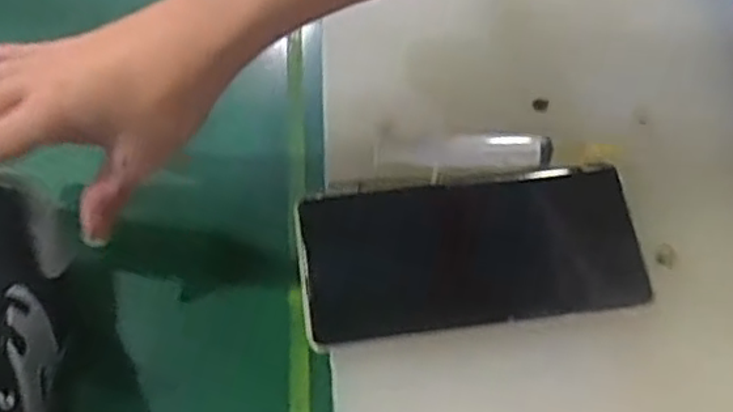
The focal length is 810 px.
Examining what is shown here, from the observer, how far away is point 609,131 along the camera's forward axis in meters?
0.432

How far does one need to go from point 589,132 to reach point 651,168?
3.6 centimetres

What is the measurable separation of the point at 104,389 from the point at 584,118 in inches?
11.29

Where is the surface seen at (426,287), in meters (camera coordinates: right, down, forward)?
(0.028, 0.038, 0.381)

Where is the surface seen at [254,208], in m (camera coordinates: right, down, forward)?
(-0.063, 0.001, 0.455)

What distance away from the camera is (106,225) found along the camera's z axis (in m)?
0.399

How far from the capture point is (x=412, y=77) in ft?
1.438

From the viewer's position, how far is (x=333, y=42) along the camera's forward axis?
1.431ft

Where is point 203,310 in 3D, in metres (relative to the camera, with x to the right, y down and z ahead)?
(-0.087, 0.056, 0.431)

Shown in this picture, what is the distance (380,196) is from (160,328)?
0.456ft

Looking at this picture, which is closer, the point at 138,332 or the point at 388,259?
the point at 388,259

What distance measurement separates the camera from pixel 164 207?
18.25 inches

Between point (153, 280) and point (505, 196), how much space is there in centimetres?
19.5

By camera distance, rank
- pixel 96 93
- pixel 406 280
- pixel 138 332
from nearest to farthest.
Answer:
pixel 96 93 → pixel 406 280 → pixel 138 332

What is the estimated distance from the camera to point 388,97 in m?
0.429

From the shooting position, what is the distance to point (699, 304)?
1.287 ft

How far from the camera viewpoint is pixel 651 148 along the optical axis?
42.0 cm

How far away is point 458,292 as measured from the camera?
0.380 meters

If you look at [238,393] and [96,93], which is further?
[238,393]

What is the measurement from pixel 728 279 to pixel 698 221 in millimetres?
31

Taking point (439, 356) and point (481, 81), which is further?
point (481, 81)

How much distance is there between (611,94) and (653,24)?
0.152 feet

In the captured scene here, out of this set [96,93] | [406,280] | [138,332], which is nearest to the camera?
[96,93]
